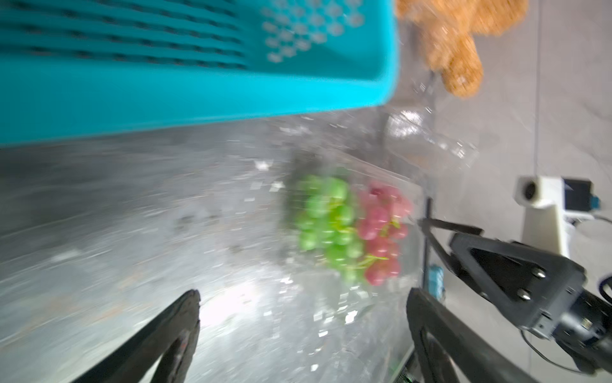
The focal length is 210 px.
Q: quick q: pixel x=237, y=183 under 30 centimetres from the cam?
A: Yes.
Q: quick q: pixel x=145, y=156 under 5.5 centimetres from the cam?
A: No.
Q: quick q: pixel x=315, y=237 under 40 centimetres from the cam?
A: Yes.
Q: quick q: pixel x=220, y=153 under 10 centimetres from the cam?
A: No.
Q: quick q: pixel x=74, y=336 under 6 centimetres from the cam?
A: No.
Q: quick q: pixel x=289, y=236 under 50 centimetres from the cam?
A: Yes.
